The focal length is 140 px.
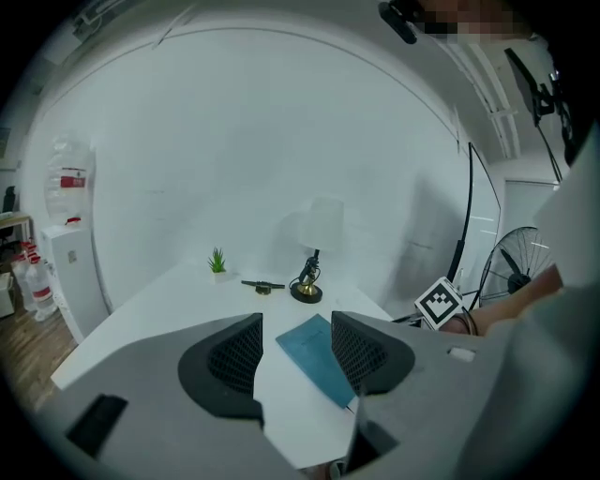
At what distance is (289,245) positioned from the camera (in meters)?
0.60

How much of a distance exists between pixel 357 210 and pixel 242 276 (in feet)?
1.99

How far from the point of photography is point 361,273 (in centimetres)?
72.0

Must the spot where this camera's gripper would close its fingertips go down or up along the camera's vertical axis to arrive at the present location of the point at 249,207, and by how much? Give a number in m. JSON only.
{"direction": "up", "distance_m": 0.184}

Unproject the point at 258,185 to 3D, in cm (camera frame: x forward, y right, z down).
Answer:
(52.7, -16.7, -22.0)

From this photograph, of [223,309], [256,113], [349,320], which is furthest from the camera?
[256,113]

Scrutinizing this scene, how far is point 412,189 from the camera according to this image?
0.69m

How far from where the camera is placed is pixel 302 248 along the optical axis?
0.62 meters

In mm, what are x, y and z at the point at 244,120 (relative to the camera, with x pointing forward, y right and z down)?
(455, -231, -494)

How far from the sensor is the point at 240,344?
0.215 ft

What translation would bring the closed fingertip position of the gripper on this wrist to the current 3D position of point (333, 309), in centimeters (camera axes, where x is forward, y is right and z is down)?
(37.6, 11.3, 20.5)

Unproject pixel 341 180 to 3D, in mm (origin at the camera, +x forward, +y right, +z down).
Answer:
(593, 185, -270)

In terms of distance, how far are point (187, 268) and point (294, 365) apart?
21.67 inches

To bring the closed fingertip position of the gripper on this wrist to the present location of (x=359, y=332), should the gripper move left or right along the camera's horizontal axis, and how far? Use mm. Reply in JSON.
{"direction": "right", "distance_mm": 24}

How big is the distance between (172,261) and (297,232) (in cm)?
58.7

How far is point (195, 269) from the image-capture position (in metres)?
0.52

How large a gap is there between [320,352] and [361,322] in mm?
305

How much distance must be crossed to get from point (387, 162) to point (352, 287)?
69.1 cm

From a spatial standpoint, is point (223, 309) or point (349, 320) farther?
point (223, 309)

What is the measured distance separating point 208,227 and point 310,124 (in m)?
0.62

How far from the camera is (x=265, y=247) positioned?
0.58 metres

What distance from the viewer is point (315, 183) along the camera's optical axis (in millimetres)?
572

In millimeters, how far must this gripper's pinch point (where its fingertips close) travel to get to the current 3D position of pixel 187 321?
376

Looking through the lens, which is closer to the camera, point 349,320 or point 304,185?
point 349,320

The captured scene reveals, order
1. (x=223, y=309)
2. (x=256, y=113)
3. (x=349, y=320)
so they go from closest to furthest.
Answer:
1. (x=349, y=320)
2. (x=223, y=309)
3. (x=256, y=113)

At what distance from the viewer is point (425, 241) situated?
0.81m

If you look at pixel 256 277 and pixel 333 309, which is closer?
pixel 333 309
